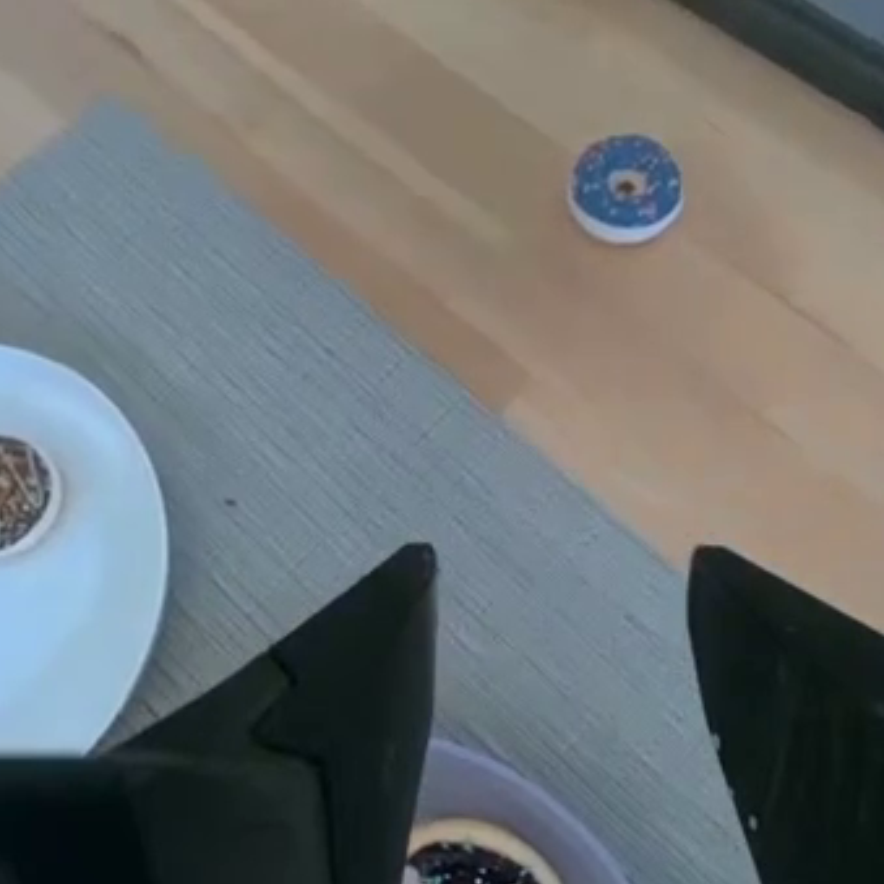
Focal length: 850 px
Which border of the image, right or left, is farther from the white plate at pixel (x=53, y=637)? Right.
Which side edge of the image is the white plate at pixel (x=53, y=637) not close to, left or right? Right.
